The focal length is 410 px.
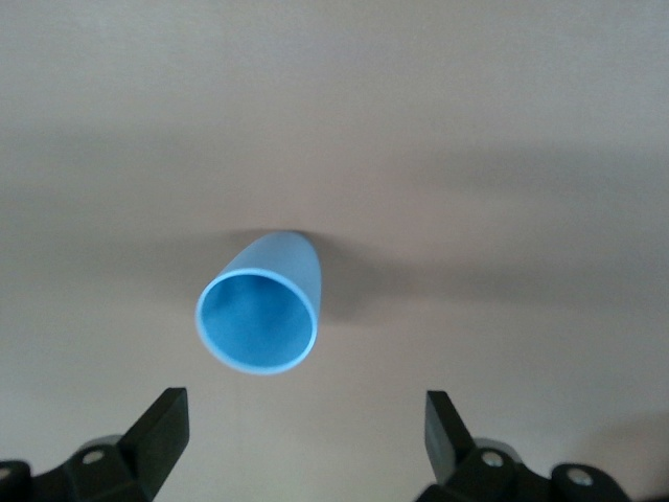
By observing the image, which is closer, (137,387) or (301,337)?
(301,337)

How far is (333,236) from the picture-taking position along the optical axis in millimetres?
344

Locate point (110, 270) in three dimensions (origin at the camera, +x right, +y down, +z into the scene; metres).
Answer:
(-0.211, 0.016, 0.374)

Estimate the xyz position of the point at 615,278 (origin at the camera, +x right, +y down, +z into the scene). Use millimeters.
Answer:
(235, 22, 339)

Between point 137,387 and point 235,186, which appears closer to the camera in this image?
point 235,186

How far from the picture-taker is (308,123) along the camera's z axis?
0.308 metres

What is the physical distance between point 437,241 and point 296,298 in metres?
0.128

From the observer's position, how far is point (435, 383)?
39.8 centimetres

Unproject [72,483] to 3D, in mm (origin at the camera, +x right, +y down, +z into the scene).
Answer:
(-63, 55, 95)

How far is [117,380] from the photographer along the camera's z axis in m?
0.428

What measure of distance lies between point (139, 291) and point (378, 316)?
226mm

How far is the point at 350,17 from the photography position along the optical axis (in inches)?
10.93

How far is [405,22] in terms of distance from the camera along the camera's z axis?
0.908 feet

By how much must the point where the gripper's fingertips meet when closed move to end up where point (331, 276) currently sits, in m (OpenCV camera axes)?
(0.006, -0.039, 0.195)

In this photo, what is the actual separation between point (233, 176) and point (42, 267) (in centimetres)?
21.4

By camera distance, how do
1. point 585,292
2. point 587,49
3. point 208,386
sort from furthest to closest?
point 208,386 > point 585,292 > point 587,49

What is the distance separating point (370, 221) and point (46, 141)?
0.274 meters

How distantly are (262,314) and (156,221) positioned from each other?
127mm

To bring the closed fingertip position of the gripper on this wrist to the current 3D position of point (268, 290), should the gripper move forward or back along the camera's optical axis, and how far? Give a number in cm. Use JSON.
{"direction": "forward", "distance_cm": 18.5}

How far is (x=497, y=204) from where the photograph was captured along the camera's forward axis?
0.322m

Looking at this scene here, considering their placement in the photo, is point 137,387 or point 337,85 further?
point 137,387

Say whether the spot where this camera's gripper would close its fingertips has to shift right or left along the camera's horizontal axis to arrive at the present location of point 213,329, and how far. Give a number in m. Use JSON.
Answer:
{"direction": "left", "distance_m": 0.074}

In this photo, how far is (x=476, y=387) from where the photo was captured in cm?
39.6

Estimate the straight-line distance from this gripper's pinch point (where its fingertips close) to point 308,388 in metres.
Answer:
0.263

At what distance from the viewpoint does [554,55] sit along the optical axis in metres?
0.278

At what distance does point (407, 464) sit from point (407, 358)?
14.7 cm

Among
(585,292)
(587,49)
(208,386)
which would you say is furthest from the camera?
(208,386)
